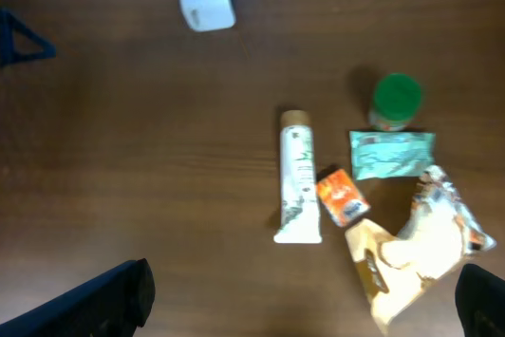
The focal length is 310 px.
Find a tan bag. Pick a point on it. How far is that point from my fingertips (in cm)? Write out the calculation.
Where the fingertips would meet: pixel (295, 281), depth: about 9.5 cm
Tan bag: pixel (412, 250), depth: about 40.6 cm
Ahead = object depth - fingertip depth = 40.6 - 9.5 = 31.1 cm
Right of the fingertips: about 15.4 cm
Down from the fingertips: about 7.4 cm
Distance = sqrt(ahead^2 + right^2 + down^2) = sqrt(31.1^2 + 15.4^2 + 7.4^2) = 35.5 cm
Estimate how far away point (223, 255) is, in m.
0.49
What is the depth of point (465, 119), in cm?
51.4
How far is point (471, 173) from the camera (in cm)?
49.0
